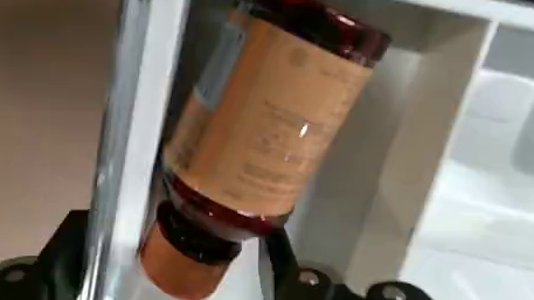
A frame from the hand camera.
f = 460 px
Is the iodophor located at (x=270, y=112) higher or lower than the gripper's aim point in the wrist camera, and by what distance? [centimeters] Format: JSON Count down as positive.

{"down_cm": -4.9}

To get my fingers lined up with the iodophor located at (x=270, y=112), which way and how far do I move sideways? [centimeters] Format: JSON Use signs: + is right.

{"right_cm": 2.6}

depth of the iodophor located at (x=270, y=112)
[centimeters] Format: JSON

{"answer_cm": 11.3}

